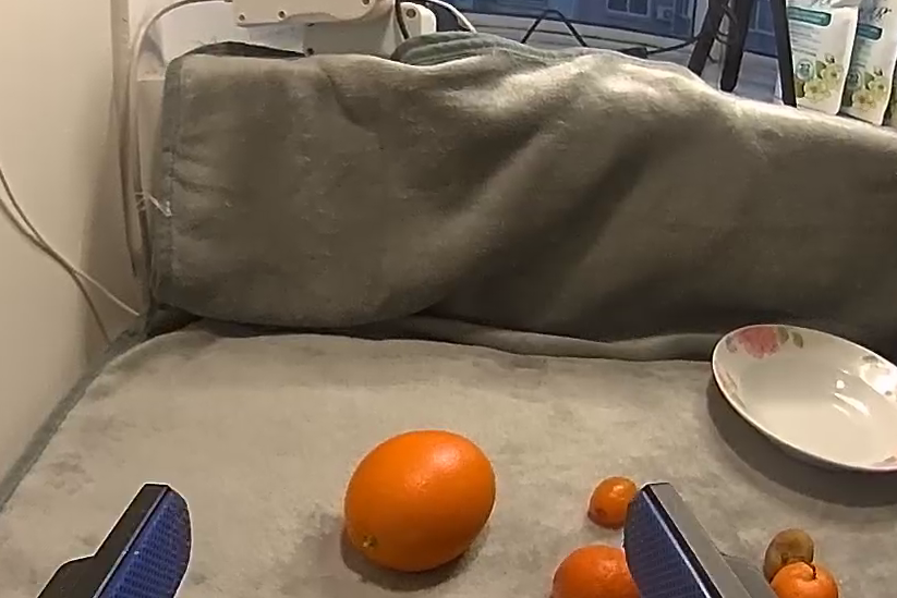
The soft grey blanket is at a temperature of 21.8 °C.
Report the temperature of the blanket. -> The blanket is at 21.8 °C.
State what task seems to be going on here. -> A gripper seems to be about to pick up fruit, perhaps to put it in the dish.
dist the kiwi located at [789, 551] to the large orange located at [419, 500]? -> 7.4 inches
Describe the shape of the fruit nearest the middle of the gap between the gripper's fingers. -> Round, slightly oval
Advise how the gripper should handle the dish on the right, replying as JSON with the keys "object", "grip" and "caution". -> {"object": "dish", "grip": "hold gently by the rim", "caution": "it may be breakable, so avoid knocking or dropping it"}
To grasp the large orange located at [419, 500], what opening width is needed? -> 2.7 inches
